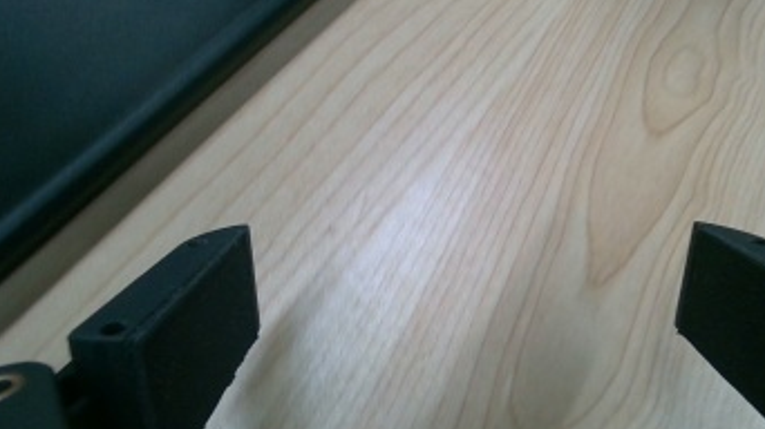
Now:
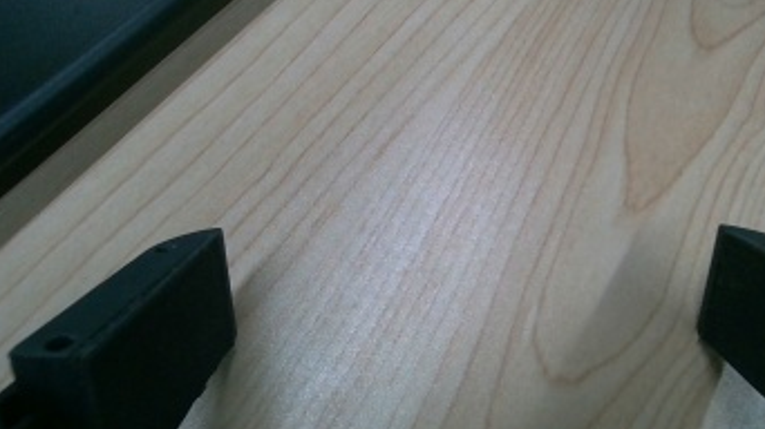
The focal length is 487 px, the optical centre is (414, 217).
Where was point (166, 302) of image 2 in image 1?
on the gripper
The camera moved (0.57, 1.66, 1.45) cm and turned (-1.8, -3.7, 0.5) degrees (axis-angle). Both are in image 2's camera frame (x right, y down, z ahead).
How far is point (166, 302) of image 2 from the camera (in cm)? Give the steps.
Same point in image 1: it moves with the camera, so can't triangulate
Estimated depth ≈ 6.7 cm
